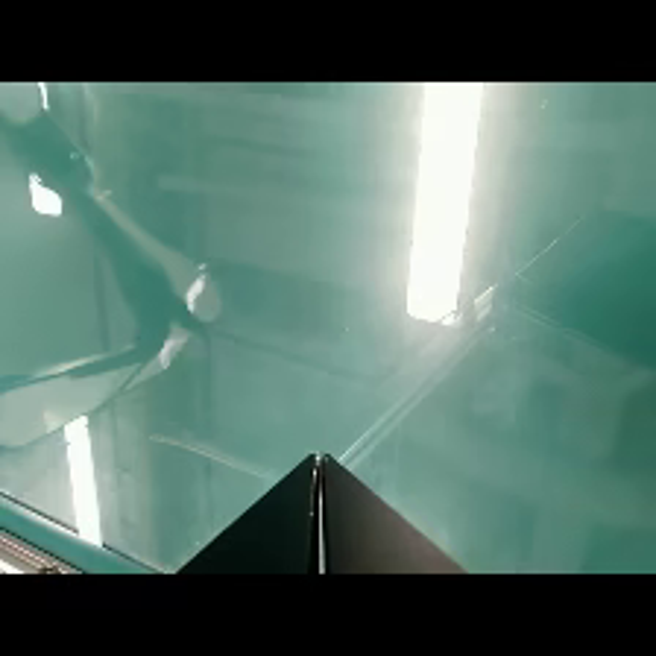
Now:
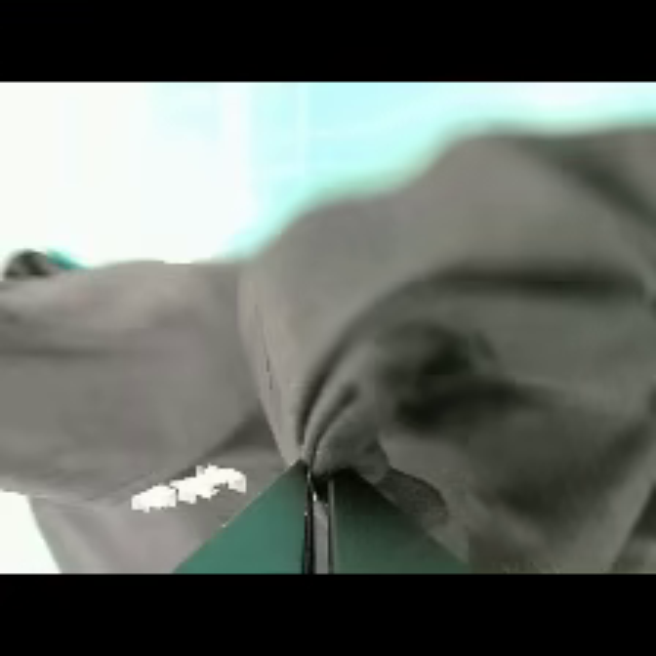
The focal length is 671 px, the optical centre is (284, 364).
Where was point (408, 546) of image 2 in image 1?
on the gripper
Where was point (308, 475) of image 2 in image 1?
on the gripper
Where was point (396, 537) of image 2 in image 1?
on the gripper
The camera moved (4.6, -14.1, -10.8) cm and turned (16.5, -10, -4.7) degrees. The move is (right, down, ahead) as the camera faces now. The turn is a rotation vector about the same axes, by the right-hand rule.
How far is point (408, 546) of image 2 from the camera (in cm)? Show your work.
Same point in image 1: it moves with the camera, so can't triangulate
Depth by eye ≈ 11.3 cm
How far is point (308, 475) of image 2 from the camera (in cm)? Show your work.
Same point in image 1: it moves with the camera, so can't triangulate
Depth by eye ≈ 14.9 cm
